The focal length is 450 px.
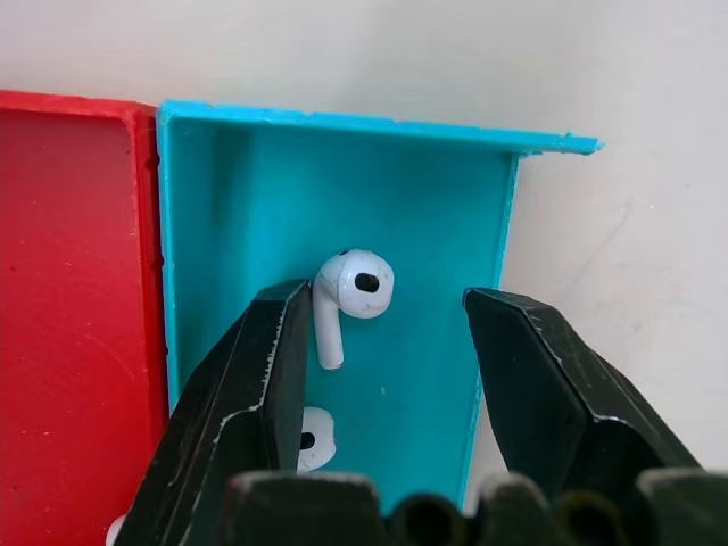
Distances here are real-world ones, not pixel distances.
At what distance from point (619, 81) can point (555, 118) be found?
0.018 m

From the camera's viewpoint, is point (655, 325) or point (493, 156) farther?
point (655, 325)

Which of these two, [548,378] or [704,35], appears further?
[704,35]

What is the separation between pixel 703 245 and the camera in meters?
0.121

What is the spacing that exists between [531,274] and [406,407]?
4.7 cm

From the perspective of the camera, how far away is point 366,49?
0.322 ft

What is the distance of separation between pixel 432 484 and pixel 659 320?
0.258 feet

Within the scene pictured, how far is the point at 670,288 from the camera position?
0.404 feet

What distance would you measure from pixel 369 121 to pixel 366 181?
34 millimetres

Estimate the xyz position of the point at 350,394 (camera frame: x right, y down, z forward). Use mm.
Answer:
(-2, 31, 113)

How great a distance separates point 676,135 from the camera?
112 millimetres

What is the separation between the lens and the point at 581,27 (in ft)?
0.336

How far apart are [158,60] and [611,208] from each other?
0.370 feet

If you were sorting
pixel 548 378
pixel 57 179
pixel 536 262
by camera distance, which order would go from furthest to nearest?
1. pixel 536 262
2. pixel 57 179
3. pixel 548 378

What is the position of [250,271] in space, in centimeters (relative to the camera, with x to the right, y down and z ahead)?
(-2.5, 0.0, 10.5)

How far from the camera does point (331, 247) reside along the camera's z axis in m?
0.105

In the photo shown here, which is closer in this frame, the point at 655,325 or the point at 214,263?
the point at 214,263

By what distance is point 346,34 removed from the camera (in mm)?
97

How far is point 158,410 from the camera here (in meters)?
0.093

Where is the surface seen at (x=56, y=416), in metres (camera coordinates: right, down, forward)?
(-0.073, 0.036, 0.108)

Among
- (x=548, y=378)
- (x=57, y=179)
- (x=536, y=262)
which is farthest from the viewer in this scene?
(x=536, y=262)

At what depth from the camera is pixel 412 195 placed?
0.339ft

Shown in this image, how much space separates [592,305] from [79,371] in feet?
0.432
